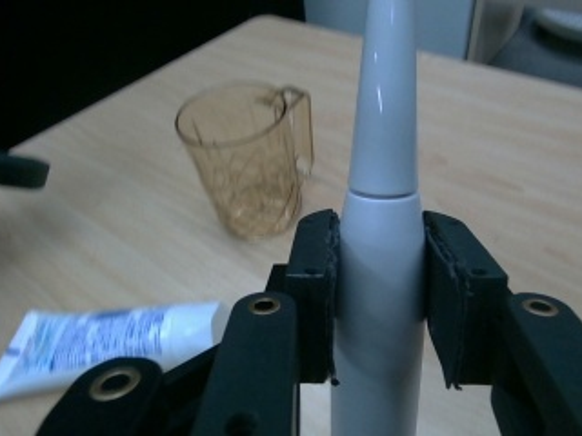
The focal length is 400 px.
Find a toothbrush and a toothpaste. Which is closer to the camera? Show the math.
Toothbrush: at (379, 307), depth: about 9.0 cm
Toothpaste: at (64, 342), depth: about 24.3 cm
Depths: 9.0 < 24.3
Closer to the camera: toothbrush
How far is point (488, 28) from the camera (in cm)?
142.1
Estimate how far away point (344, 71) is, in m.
0.497
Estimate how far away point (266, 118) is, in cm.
31.7
